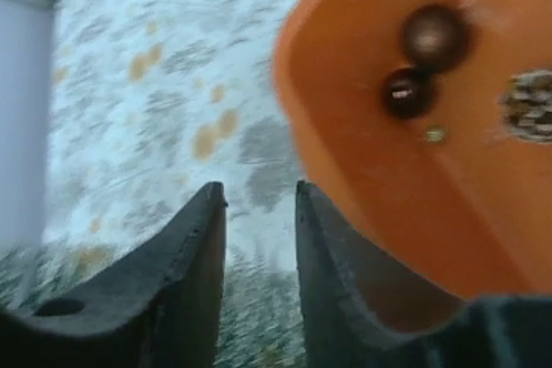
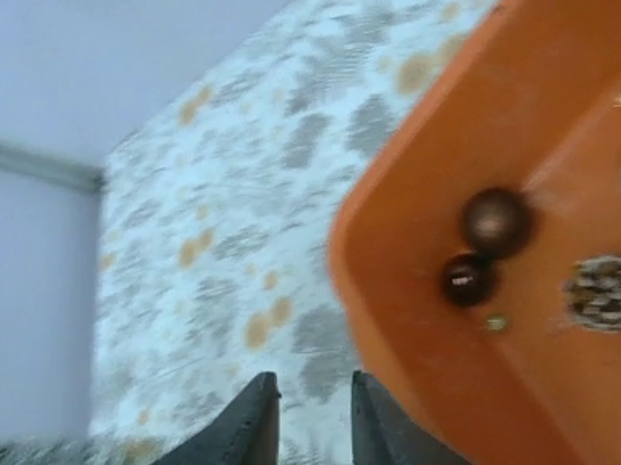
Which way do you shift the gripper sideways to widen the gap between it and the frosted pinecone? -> Left
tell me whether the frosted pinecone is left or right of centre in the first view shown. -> Right
